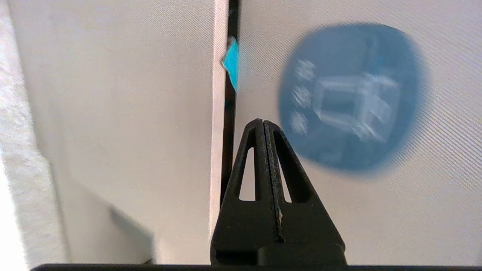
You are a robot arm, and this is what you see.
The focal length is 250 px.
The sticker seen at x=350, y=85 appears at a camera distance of 146 mm.
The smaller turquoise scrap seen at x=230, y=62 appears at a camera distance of 197 mm.
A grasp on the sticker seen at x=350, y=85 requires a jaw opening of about 83 mm.
